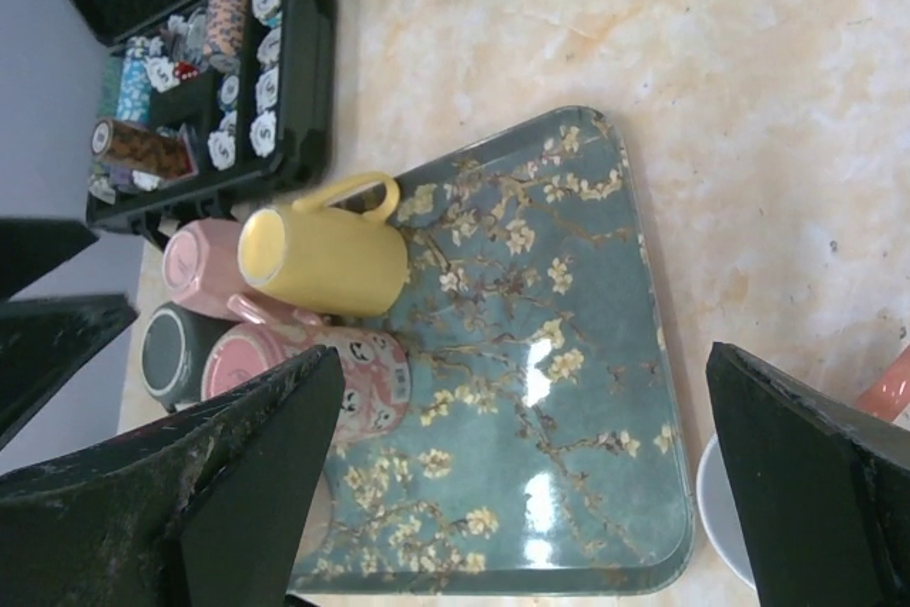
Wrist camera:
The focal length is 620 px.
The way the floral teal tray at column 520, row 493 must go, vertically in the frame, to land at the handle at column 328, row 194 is up.
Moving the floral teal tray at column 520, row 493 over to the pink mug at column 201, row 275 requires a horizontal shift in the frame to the left.
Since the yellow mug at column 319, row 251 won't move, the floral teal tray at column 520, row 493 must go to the left in the image to meet it.
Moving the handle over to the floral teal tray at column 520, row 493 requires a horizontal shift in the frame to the right.
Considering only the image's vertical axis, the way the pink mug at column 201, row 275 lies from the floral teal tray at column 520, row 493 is up.
